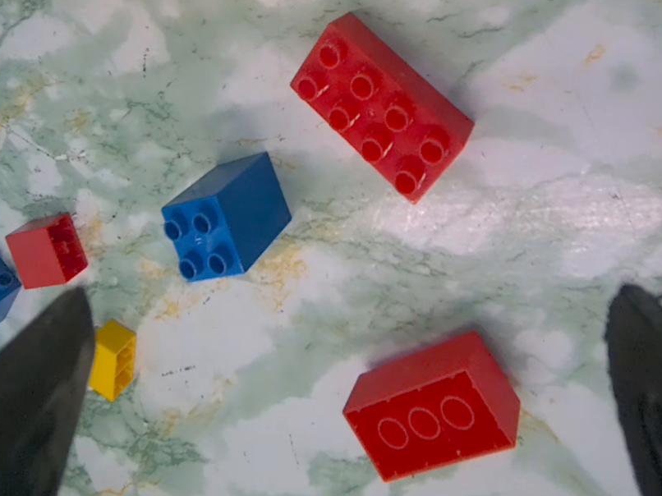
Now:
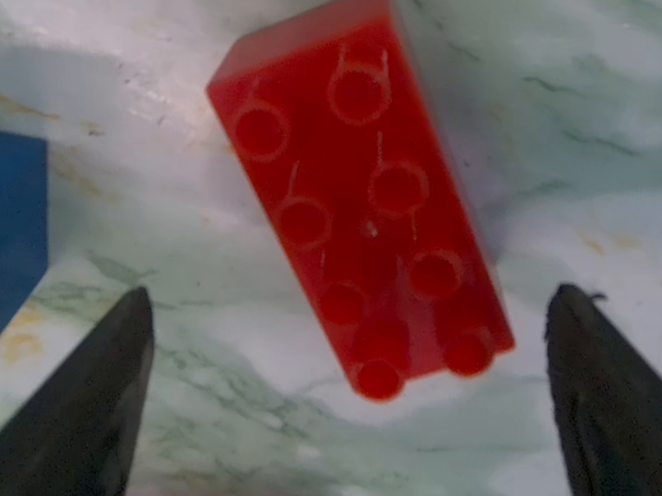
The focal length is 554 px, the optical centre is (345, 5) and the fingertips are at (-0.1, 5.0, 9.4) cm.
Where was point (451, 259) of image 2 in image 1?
[398, 109]
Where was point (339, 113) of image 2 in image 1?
[325, 66]
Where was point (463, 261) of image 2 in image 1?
[404, 108]
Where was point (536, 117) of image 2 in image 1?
[444, 35]
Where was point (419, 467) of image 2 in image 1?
[516, 273]
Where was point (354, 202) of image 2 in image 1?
[352, 102]
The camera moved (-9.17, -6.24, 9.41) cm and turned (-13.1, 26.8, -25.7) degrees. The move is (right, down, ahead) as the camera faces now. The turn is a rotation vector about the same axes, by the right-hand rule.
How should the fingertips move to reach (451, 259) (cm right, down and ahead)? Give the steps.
In image 1: (398, 109)
Lens distortion: small
Corrected for the turn = (398, 109) rotated by (13.1, -26.8, 25.7) degrees = (112, -61)
Shift in x = 112 - 451 = -339 px
Pixels from centre = 112 - 345 = -233 px
Depth = (focal length * move right - pixels from centre * move ahead) / shift = (554 * (-9.17) - (-233) * 9.41) / (-339) = (-5080.18 - (-2192.53)) / (-339) = -2887.65 / (-339) = 8.5 cm
Right of the camera ~ 1.6 cm
Down from the camera ~ 3.7 cm
From the fingertips = (right, down, depth) - fingertips = (1.6, 3.7, 8.5) - (-0.1, 5.0, 9.4) = (1.7, -1.3, -0.9) cm
Would closing now pinch that exact spot? maybe
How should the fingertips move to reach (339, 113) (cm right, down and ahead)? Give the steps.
In image 1: (325, 66)
Lens distortion: small
Corrected for the turn = (325, 66) rotated by (13.1, -26.8, 25.7) degrees = (49, -141)
Shift in x = 49 - 339 = -290 px
Pixels from centre = 49 - 345 = -296 px
Depth = (focal length * move right - pixels from centre * move ahead) / shift = (554 * (-9.17) - (-296) * 9.41) / (-290) = (-5080.18 - (-2785.36)) / (-290) = -2294.82 / (-290) = 7.9 cm
Right of the camera = (x - centre x) * depth / focal length = (339 - 345) * 7.9 / 554 = -0.1 cm
Down from the camera = (y - centre y) * depth / focal length = (113 - 5) * 7.9 / 554 = 1.5 cm
From the fingertips = (right, down, depth) - fingertips = (-0.1, 1.5, 7.9) - (-0.1, 5.0, 9.4) = (0.0, -3.5, -1.5) cm
Would closing now pinch that exact spot? no
